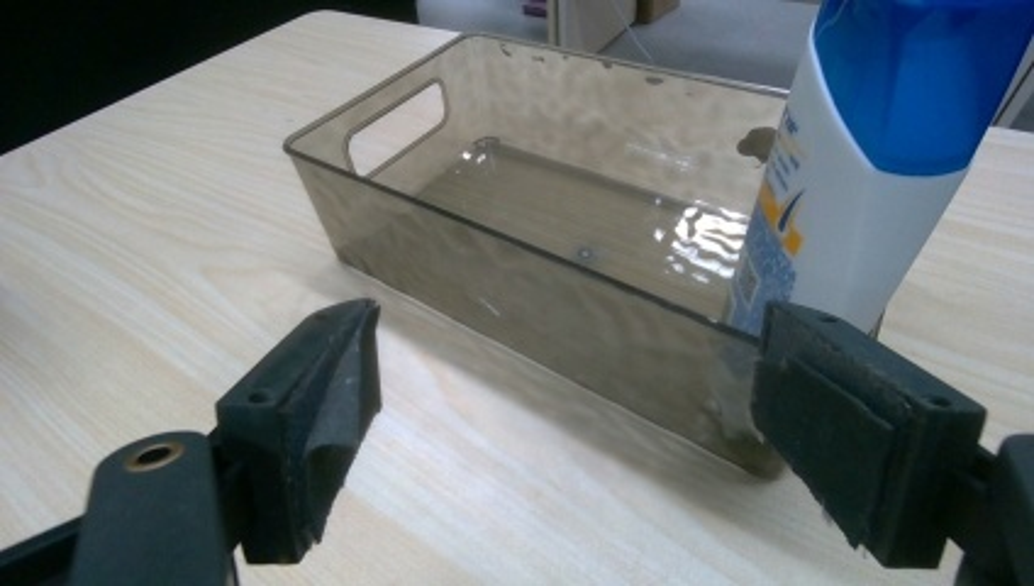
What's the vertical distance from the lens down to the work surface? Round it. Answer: It's 21 centimetres up.
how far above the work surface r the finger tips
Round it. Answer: I'd estimate 12 centimetres.
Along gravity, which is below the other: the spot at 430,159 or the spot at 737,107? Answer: It's the spot at 430,159.
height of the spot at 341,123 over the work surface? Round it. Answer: Its height is 7 centimetres.
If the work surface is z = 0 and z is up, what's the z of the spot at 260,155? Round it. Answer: It's 0 centimetres up.
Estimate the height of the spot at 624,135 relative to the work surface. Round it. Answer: Its height is 3 centimetres.
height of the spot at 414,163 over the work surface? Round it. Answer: It's 2 centimetres up.
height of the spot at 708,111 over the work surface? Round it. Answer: Its height is 6 centimetres.
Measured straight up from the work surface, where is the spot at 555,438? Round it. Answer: Its height is 0 centimetres.
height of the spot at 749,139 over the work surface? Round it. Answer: Its height is 5 centimetres.
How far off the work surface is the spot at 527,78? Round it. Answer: It's 5 centimetres up.
